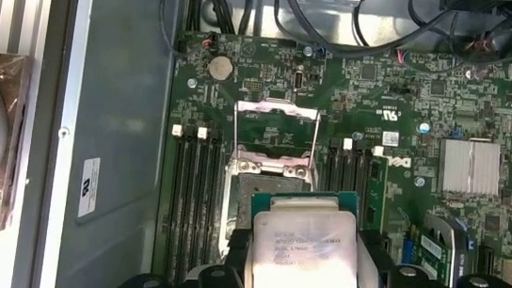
**Question:** Horizontal direction for moving the silver heatsink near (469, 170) to the green motherboard near (392, 116)? (left/right)
**Answer:** Left.

**Question:** The silver heatsink narrower than 5.8 cm? Answer yes or no.
**Answer:** Yes.

**Question:** To land on the silver heatsink, should the green motherboard near (392, 116) move up or down on screen?
**Answer:** Down.

